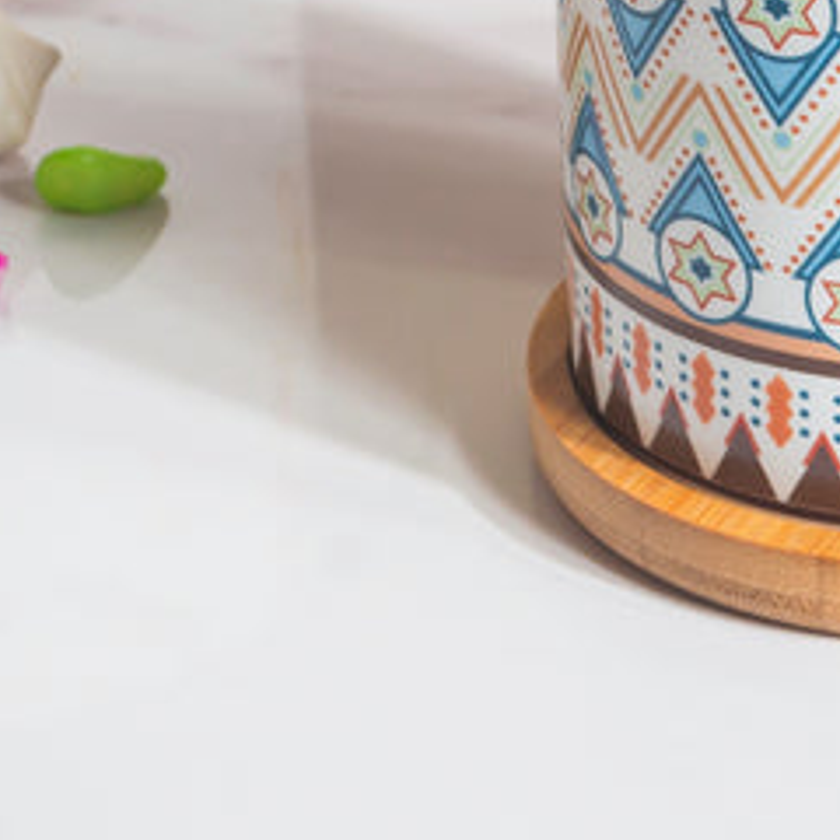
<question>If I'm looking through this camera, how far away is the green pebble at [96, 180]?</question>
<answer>Maybe 521 mm.</answer>
